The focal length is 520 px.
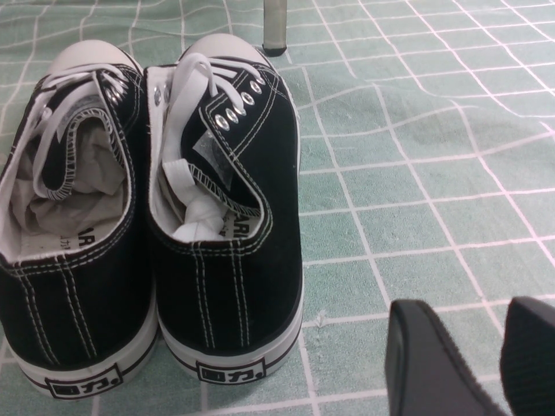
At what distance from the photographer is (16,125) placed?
0.41 m

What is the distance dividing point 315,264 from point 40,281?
153mm

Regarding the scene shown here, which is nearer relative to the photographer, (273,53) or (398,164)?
(398,164)

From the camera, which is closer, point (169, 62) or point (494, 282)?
point (494, 282)

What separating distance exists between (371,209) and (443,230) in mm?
43

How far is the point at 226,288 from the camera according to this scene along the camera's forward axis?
0.20 m

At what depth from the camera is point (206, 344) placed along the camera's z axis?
213 mm

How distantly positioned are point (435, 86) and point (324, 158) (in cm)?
13.2

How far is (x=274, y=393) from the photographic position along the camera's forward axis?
0.24 m

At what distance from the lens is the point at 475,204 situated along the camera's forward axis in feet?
1.07

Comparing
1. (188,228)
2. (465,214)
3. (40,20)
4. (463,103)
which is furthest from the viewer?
(40,20)

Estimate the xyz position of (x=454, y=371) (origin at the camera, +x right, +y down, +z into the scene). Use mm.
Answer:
(29, 27, 87)

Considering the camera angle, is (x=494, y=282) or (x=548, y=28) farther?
(x=548, y=28)

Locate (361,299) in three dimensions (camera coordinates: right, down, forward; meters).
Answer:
(0.044, 0.048, 0.276)

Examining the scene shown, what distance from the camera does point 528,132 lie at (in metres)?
0.38

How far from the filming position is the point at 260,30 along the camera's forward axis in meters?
0.51

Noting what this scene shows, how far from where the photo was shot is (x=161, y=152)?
22.3 cm

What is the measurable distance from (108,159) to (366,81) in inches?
9.86

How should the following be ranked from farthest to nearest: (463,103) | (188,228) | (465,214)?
(463,103) > (465,214) > (188,228)

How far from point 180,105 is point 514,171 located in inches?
9.17

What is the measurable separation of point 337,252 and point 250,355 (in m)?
0.10

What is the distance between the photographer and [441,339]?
0.10 metres

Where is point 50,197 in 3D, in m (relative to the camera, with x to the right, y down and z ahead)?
(-0.108, -0.005, 0.246)
